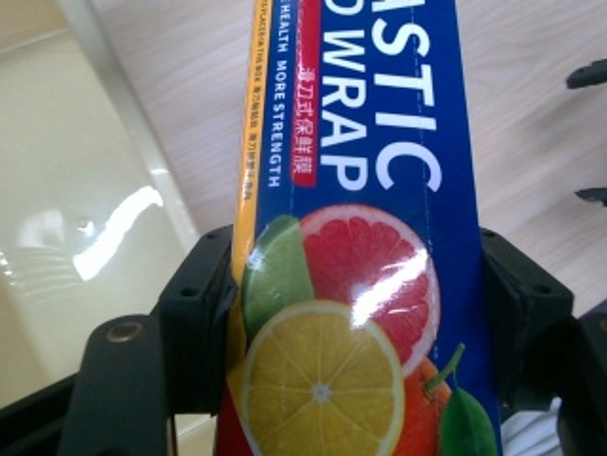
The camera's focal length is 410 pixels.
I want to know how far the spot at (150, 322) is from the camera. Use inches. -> Around 2.7 inches.
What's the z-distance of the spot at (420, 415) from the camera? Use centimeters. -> Around 7.6 centimeters.
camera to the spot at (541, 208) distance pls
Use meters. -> The depth is 0.388 meters.
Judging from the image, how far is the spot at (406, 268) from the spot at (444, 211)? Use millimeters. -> approx 16 millimeters
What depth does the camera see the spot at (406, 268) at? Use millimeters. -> It's about 84 millimeters away.
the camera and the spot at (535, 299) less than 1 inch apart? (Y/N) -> N
